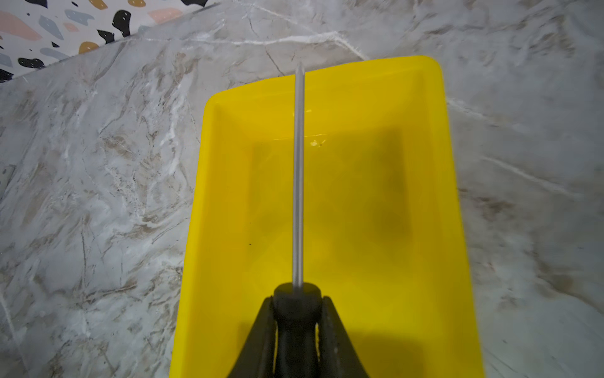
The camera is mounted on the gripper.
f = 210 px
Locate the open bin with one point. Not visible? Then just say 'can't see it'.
(438, 98)
